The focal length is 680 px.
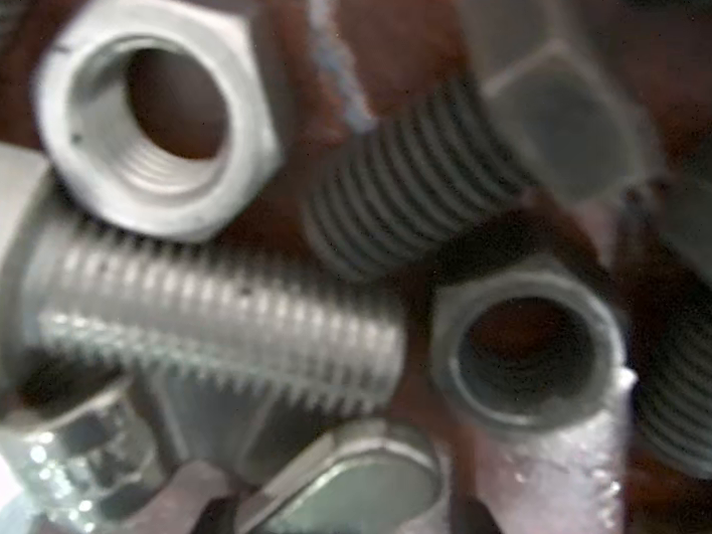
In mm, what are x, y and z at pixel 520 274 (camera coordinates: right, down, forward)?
(17, 0, 71)

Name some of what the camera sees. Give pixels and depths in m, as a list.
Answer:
- loose screws (211, 319): 0.072 m

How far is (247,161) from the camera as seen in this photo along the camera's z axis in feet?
0.220

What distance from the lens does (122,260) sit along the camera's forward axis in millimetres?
71

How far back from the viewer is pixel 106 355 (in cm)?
7.4

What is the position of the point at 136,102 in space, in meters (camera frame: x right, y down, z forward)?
(-0.026, -0.018, 0.077)

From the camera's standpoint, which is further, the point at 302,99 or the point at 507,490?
the point at 507,490

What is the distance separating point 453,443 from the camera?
0.097 metres

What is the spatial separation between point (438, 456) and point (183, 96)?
0.057 metres

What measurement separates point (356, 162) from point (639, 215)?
0.036m

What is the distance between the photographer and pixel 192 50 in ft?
0.205

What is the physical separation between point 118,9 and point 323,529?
65mm

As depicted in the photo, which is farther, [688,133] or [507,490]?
[507,490]

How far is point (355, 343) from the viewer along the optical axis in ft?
0.243

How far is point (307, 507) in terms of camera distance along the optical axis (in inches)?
3.59

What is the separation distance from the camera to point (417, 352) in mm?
90
